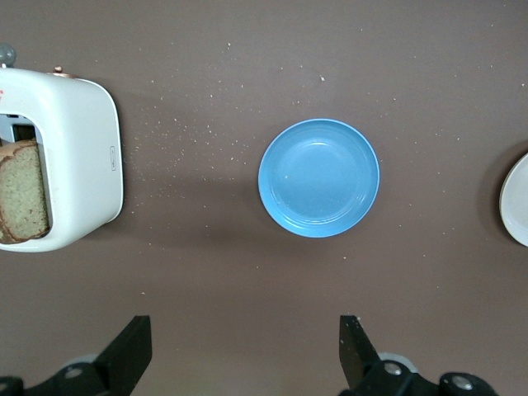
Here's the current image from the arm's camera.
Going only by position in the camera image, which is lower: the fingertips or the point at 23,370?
The point at 23,370 is lower in the camera image.
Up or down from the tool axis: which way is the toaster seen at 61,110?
The gripper should go up.
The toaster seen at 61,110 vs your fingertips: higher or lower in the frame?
In the frame, the toaster seen at 61,110 appears higher than the fingertips.
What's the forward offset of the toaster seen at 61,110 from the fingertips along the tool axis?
Something like 221 millimeters.
